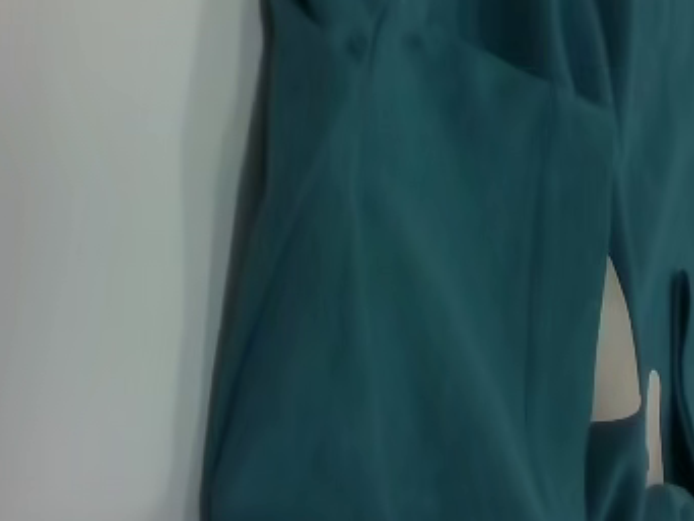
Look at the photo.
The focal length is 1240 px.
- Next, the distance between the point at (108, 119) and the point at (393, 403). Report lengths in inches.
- The distance separating the point at (108, 119) and the point at (393, 403) is roughly 2.9 in.
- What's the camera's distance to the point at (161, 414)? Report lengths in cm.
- Measured from the camera, the point at (161, 414) is 18.9 cm away.
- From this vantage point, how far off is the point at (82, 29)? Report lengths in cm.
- The point at (82, 29) is at a depth of 18.9 cm.
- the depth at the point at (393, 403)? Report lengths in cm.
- Relative to the camera, the point at (393, 403) sits at a depth of 22.7 cm.
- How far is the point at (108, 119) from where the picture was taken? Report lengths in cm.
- The camera sees the point at (108, 119) at a depth of 19.0 cm.
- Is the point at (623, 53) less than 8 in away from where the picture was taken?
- no
